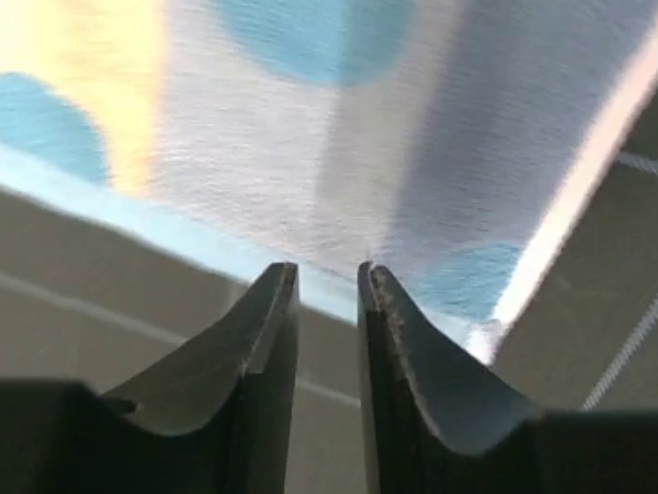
depth order the spot at (217, 338) vs the spot at (179, 181) - farther: the spot at (179, 181)
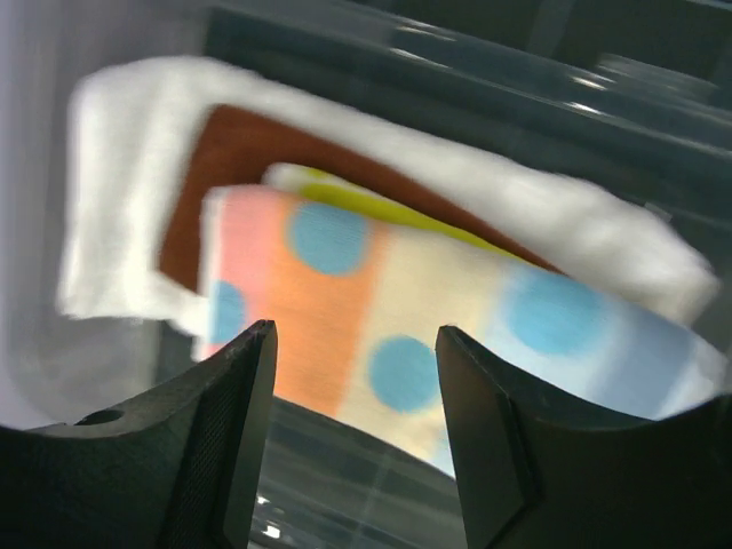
depth order the spot at (299, 523) vs the spot at (97, 216) - farther: the spot at (299, 523)
